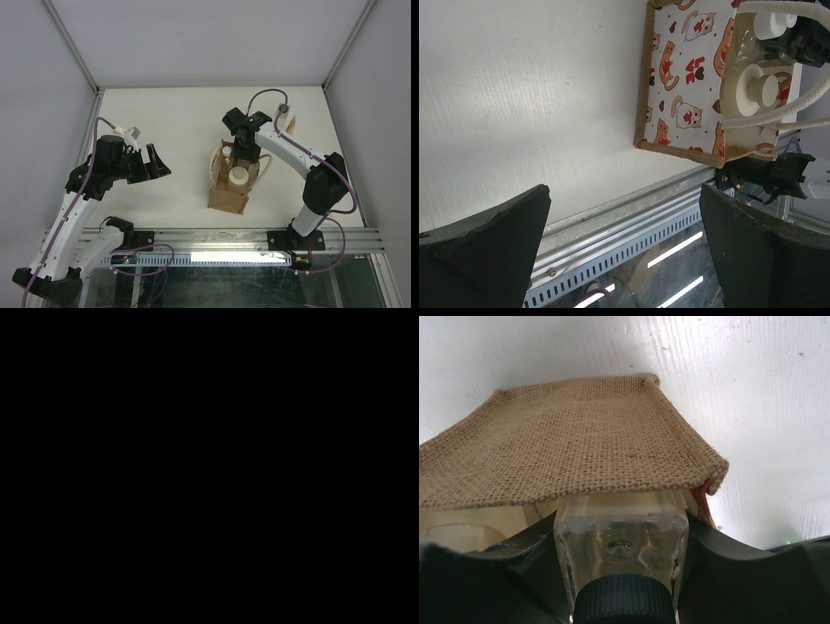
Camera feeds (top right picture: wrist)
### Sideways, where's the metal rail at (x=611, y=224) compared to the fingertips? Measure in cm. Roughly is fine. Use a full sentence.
To be in line with the metal rail at (x=611, y=224), the fingertips should slide 2 cm left.

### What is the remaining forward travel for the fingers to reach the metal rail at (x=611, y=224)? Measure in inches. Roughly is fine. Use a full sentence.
Ignoring sideways offset, the metal rail at (x=611, y=224) is ahead of the fingertips along the approach axis by 4 in.

